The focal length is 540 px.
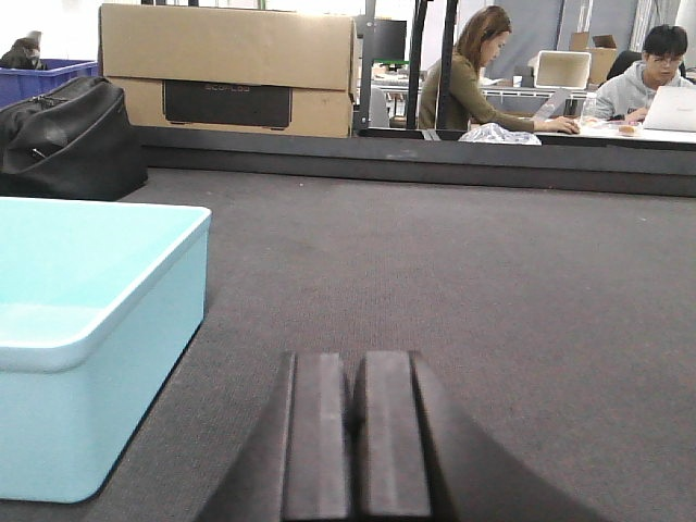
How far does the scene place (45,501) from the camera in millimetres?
288

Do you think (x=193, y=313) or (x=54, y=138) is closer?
(x=193, y=313)

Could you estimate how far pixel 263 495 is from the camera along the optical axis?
0.236 feet

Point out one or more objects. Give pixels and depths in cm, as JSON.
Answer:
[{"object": "bin", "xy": [92, 338], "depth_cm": 26.4}]

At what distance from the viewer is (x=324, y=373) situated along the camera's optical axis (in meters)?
0.10

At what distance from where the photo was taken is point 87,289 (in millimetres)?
488

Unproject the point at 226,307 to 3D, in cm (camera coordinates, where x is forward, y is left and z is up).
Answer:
(51.8, 11.8, -6.1)

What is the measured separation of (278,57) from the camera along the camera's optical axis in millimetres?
1011

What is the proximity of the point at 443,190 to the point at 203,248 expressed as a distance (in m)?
0.62

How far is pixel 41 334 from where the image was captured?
17.73 inches

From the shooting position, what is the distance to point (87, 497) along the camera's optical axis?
291mm

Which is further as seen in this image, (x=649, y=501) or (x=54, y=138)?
(x=54, y=138)

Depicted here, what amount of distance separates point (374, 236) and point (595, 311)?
294 millimetres

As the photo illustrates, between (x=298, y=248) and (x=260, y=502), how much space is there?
2.006 feet

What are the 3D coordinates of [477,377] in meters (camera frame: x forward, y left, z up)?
(0.422, -0.101, -0.105)

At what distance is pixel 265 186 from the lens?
3.164 feet

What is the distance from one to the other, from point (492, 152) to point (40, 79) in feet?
4.47

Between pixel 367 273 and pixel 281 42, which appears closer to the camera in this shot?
pixel 367 273
